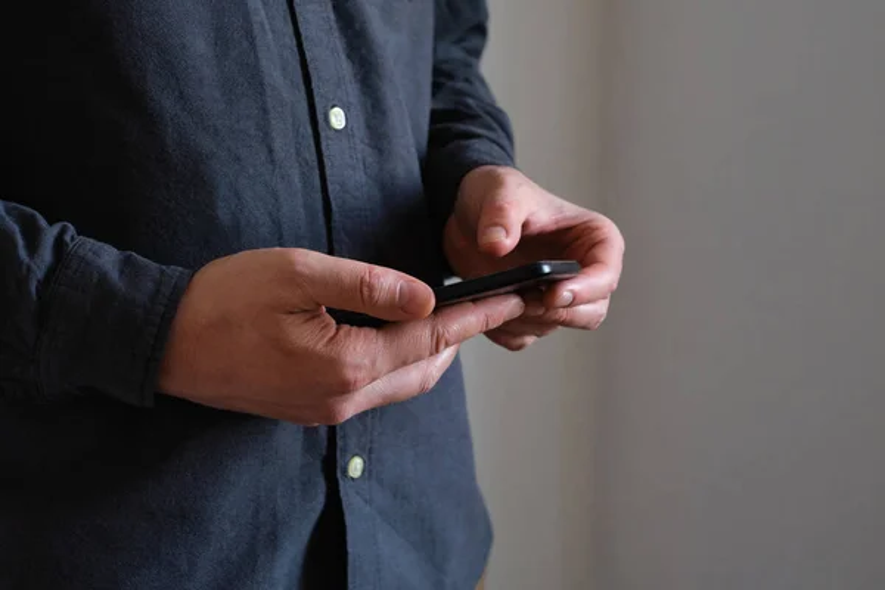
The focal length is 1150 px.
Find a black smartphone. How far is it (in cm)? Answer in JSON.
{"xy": [508, 280], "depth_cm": 74.3}
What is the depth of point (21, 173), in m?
0.808
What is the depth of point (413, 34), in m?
1.023
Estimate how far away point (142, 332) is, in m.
0.728
